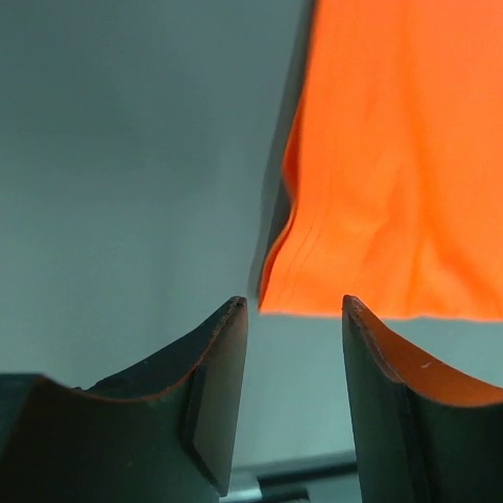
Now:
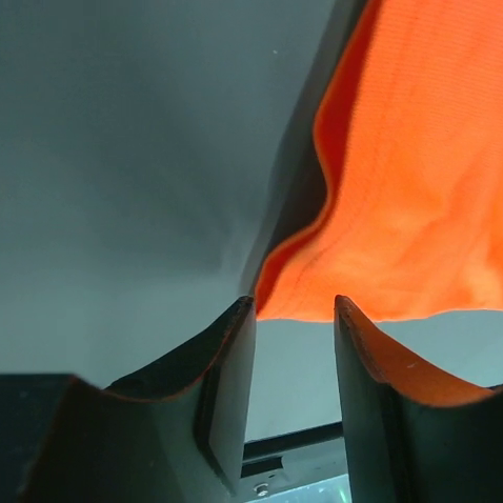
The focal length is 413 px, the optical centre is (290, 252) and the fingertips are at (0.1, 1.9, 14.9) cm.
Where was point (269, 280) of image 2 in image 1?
[266, 277]
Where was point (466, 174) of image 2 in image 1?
[394, 189]
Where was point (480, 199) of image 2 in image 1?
[410, 209]
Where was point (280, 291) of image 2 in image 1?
[275, 285]
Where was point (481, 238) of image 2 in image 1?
[424, 243]
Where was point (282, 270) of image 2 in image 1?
[274, 267]
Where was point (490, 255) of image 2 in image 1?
[442, 262]
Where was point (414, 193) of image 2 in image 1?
[356, 202]
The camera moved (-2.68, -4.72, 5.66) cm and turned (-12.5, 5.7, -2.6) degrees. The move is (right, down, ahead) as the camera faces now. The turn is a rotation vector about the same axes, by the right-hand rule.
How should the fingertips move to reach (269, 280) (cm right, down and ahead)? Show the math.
Match in image 1: (266, 277)
Lens distortion: small
Without the rotation = (266, 277) rotated by (12.5, -5.7, 2.6) degrees = (225, 184)
Disparity in y = 184 − 280 = -96 px
Pixels from centre = 184 − 252 = -68 px
Depth = (focal length × move down − pixels from centre × move ahead) / disparity = (413 × (-4.72) − (-68) × 5.66) / (-96) = (-1949.36 − (-384.88)) / (-96) = -1564.48 / (-96) = 16.3 cm
Right of the camera = (x − centre x) × depth / focal length = (269 − 290) × 16.3 / 413 = -0.8 cm
Down from the camera = (y − centre y) × depth / focal length = (280 − 252) × 16.3 / 413 = 1.1 cm
From the fingertips = (right, down, depth) − fingertips = (-0.8, 1.1, 16.3) − (0.1, 1.9, 14.9) = (-0.9, -0.8, 1.4) cm
Would the fingertips close on that exact spot? maybe
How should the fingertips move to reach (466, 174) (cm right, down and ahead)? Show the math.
Match in image 1: (394, 189)
Lens distortion: small
Without the rotation = (394, 189) rotated by (12.5, -5.7, 2.6) degrees = (361, 99)
Disparity in x = 361 − 466 = -105 px
Pixels from centre = 361 − 290 = 71 px
Depth = (focal length × move right − pixels from centre × move ahead) / disparity = (413 × (-2.68) − 71 × 5.66) / (-105) = (-1106.84 − 401.86) / (-105) = -1508.7 / (-105) = 14.4 cm
Right of the camera = (x − centre x) × depth / focal length = (466 − 290) × 14.4 / 413 = 6.1 cm
Down from the camera = (y − centre y) × depth / focal length = (174 − 252) × 14.4 / 413 = -2.7 cm
From the fingertips = (right, down, depth) − fingertips = (6.1, -2.7, 14.4) − (0.1, 1.9, 14.9) = (6.0, -4.6, -0.5) cm
Would the fingertips close on that exact spot? no
